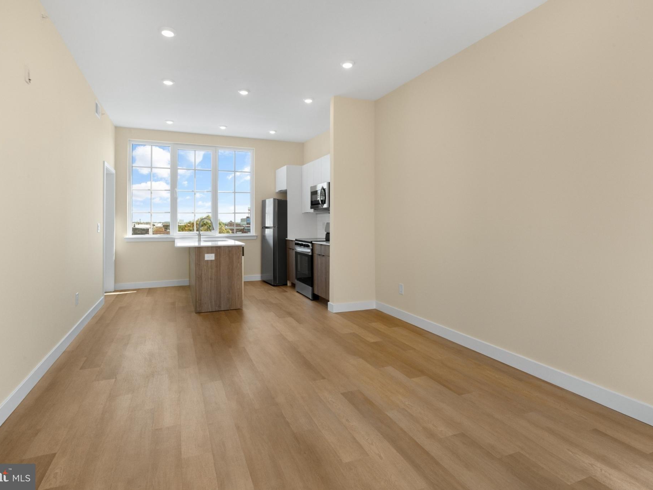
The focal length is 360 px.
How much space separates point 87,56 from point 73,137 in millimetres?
798

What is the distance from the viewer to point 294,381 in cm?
265

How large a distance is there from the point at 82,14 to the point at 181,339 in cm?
290

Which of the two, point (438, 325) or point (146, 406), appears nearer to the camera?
point (146, 406)

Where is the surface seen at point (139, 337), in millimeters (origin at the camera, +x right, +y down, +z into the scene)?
(-1903, 940, 3669)

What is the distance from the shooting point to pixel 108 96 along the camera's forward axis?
463cm

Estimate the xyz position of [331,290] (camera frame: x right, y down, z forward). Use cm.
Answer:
(6, 59, 474)

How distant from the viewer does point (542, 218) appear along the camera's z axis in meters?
2.71

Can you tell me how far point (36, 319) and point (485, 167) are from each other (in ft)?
12.4

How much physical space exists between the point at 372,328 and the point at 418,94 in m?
2.63

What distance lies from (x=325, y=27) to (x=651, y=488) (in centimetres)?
352

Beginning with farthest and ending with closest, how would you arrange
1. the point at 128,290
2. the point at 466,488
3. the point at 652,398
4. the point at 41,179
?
the point at 128,290 > the point at 41,179 > the point at 652,398 > the point at 466,488

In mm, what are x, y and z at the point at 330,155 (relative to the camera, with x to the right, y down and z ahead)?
(54, -1160, 4700)

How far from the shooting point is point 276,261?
668cm

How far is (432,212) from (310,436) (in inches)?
103

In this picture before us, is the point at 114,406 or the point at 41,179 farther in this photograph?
the point at 41,179

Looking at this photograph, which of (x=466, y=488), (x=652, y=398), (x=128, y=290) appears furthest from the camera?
(x=128, y=290)

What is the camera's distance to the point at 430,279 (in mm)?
3867

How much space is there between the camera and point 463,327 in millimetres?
3463

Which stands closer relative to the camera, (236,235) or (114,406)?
(114,406)

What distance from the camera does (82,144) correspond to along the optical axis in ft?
12.9

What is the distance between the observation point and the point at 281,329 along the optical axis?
394cm

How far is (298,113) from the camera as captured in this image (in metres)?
5.42
